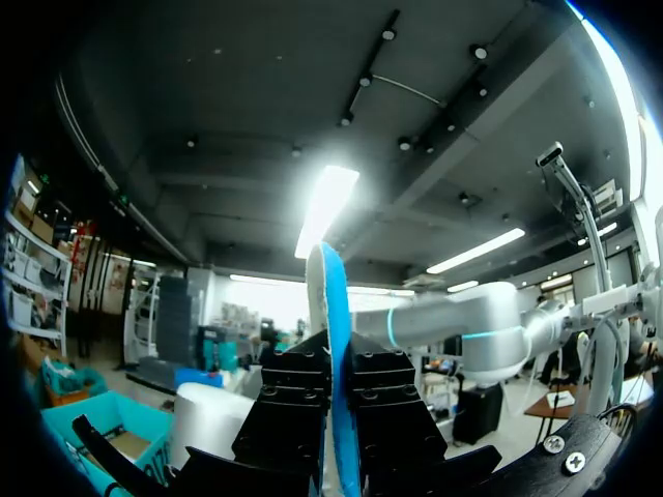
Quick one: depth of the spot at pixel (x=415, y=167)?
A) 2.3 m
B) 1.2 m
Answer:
A
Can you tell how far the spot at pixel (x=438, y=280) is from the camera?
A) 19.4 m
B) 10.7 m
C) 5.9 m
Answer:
C
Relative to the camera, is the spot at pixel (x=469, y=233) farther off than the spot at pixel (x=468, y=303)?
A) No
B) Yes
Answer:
B
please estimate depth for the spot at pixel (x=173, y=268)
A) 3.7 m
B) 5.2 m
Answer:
B
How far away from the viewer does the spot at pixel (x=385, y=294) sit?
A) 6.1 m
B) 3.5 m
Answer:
A
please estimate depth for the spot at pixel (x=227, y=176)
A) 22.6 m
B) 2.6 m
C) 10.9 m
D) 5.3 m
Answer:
B
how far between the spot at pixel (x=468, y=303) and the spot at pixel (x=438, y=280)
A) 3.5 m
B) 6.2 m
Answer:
B
